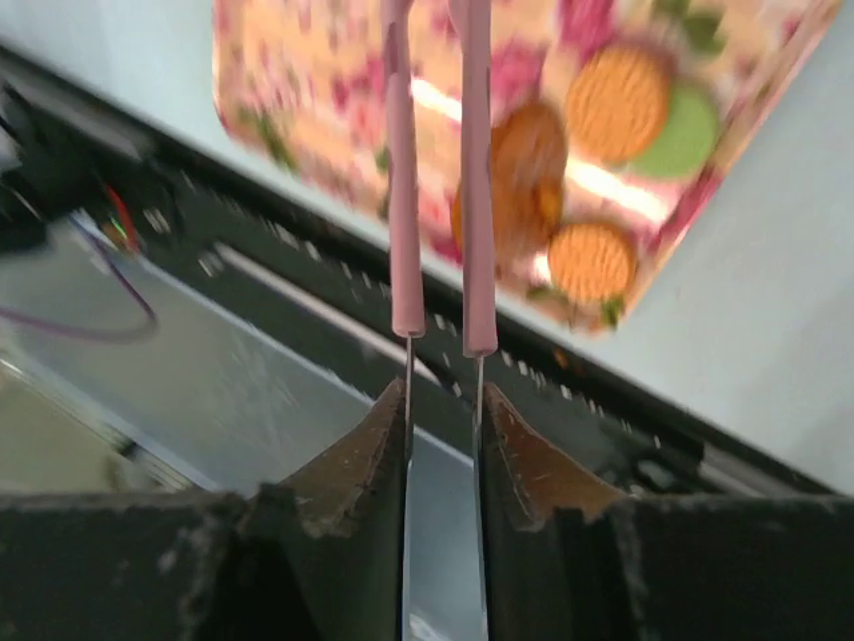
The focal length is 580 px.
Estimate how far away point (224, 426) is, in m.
0.66
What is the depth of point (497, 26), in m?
0.28
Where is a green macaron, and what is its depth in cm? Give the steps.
Pixel: (678, 154)
Opposite edges: (665, 128), (710, 154)
Size in the image = sqrt((710 - 665)^2 + (154 - 128)^2) = 52 px
True size: about 2.4 cm
Depth = focal length * true size / size in the image = 580 * 2.4 / 52 = 26.8 cm
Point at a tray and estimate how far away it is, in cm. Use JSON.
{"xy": [296, 47], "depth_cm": 34.0}
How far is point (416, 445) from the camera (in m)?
0.51
